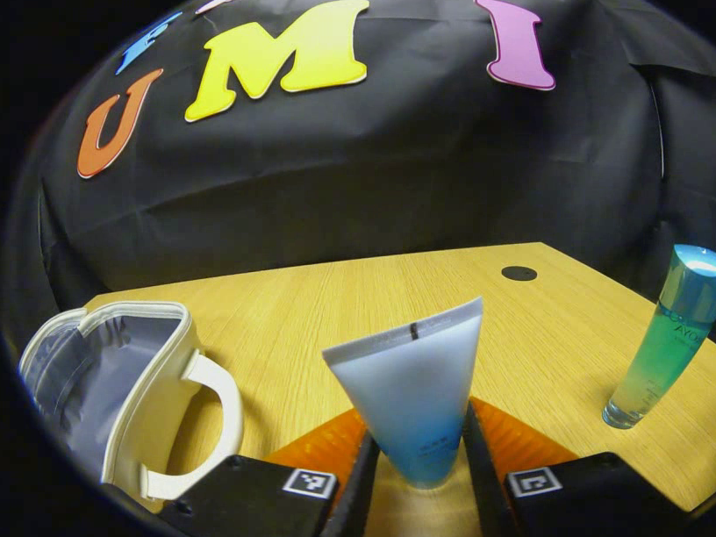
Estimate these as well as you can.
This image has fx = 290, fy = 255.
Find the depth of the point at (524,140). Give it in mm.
378mm.
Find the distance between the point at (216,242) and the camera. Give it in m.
0.463m.
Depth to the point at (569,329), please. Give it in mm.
204mm.
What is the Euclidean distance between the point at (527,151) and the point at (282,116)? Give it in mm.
424mm.
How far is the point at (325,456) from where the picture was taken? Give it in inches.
3.4in.
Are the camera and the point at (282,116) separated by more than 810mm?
No.
